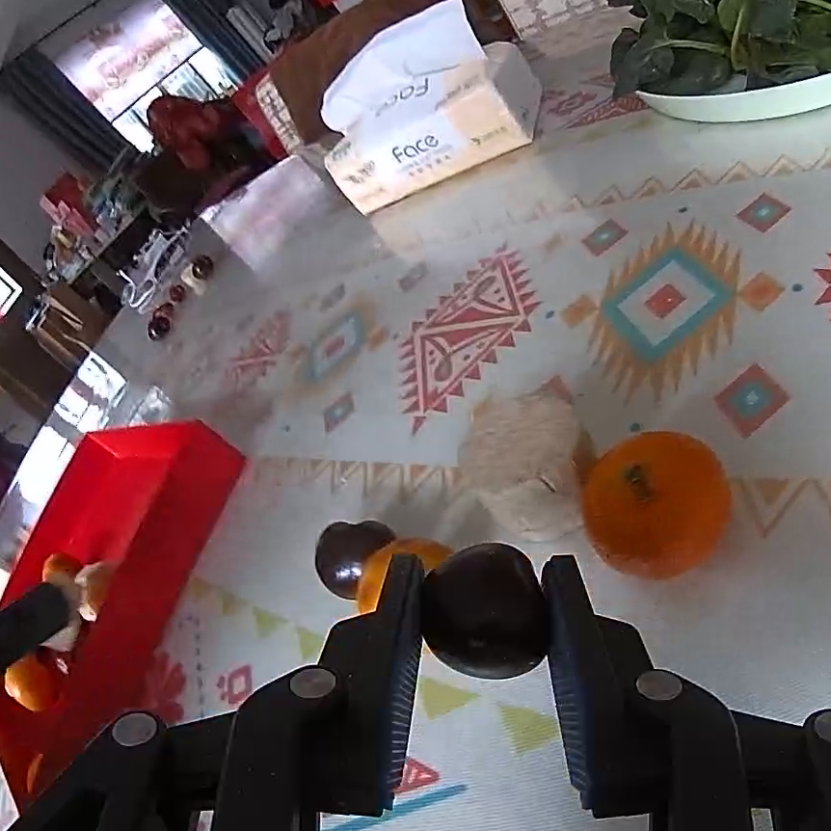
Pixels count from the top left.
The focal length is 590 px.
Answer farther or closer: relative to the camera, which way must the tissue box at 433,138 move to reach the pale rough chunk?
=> closer
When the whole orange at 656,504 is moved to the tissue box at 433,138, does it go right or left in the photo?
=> left
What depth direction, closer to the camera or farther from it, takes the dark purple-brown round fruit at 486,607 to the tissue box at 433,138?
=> farther
